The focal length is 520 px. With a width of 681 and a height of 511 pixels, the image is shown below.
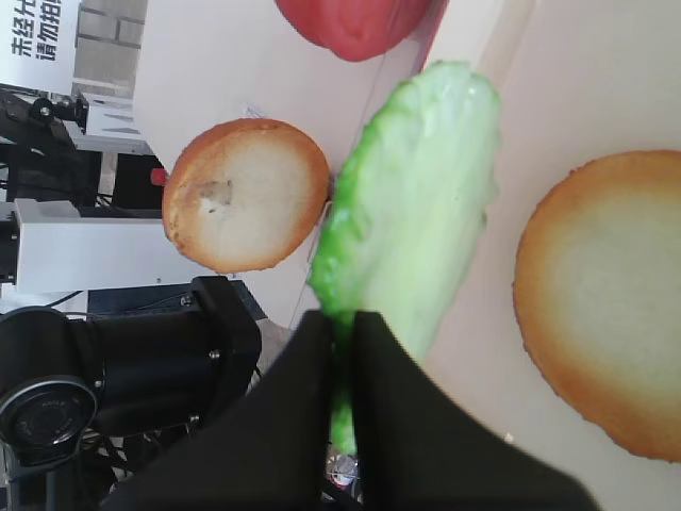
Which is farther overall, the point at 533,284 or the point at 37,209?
the point at 37,209

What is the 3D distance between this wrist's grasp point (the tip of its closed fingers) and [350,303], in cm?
1.0

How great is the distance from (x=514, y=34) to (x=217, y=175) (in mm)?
156

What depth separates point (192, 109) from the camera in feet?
1.63

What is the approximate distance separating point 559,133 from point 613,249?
57mm

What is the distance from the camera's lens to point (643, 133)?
0.607ft

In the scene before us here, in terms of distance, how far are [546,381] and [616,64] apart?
4.94 inches

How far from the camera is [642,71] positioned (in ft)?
0.61

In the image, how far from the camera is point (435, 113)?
0.14m

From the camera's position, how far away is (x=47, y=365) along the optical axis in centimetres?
36.2

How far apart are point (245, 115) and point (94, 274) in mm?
609

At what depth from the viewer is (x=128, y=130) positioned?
1.13 m

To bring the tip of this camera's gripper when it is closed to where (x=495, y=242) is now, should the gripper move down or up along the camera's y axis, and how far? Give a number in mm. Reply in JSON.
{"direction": "up", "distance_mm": 24}

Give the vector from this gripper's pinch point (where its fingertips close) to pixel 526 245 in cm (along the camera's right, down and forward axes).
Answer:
(7.1, -2.3, 7.9)

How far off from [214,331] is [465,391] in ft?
0.83

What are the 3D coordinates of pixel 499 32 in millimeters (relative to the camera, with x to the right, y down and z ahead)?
(69, -91, 232)

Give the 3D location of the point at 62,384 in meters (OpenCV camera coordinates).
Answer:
(-0.189, 0.098, 0.353)

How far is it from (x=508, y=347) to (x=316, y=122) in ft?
0.62

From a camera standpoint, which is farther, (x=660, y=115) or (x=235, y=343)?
(x=235, y=343)

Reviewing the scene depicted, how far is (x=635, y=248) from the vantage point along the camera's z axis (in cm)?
17.1

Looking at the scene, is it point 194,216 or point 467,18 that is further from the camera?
point 194,216

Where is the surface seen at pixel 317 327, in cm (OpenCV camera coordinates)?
(-0.5, 1.8, 10.7)

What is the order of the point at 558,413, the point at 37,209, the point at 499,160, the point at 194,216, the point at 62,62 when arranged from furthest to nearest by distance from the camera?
the point at 62,62
the point at 37,209
the point at 194,216
the point at 499,160
the point at 558,413

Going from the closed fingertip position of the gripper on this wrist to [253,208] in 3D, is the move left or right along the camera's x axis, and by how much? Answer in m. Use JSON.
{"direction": "left", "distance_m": 0.050}

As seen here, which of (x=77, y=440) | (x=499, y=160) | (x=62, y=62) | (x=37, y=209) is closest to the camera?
(x=499, y=160)

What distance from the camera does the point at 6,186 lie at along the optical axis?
199.6 centimetres

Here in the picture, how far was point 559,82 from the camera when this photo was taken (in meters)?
0.21
